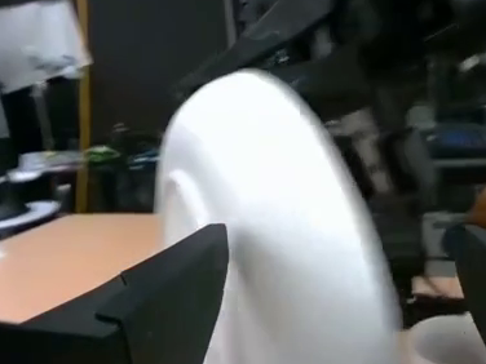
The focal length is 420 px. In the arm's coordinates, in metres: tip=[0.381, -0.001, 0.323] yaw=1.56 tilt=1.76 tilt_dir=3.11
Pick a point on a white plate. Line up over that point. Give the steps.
White plate: at (275, 236)
Spot straight below the gripper: (342, 247)
Offset right in the image ≈ -0.018 m
Offset up in the image ≈ 0.006 m
Image right, in the arm's axes = (cos(yaw), sin(yaw)) = (cos(1.56), sin(1.56)) = (0.011, 1.000)
Image up, in the arm's axes = (-sin(yaw), cos(yaw)) = (-1.000, 0.011)
Move = offset right * image right + offset up * image up = -0.018 * (0.011, 1.000) + 0.006 * (-1.000, 0.011) = (-0.006, -0.018) m
Goal = tip + move = (0.381, -0.001) + (-0.006, -0.018) = (0.375, -0.019) m
Length of the move = sqrt((-0.006)^2 + (-0.018)^2) = 0.019 m
Lined up before moving (within 0.02 m)? 0.019 < 0.02, so yes
